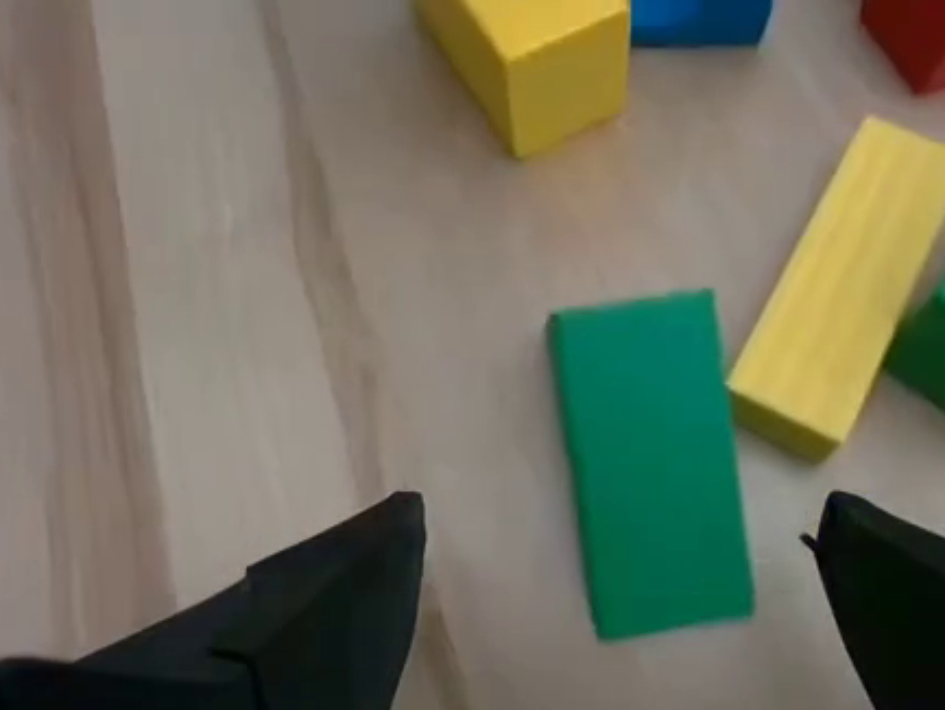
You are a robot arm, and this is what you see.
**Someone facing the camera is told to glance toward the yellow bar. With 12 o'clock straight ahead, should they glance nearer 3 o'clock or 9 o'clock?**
9 o'clock

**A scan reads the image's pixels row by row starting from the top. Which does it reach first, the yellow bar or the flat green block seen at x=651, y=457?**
the yellow bar

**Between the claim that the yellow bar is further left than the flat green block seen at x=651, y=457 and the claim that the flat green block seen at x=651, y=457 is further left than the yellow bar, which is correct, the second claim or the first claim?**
the second claim

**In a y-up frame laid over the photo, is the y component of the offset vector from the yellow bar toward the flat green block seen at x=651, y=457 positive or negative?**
negative

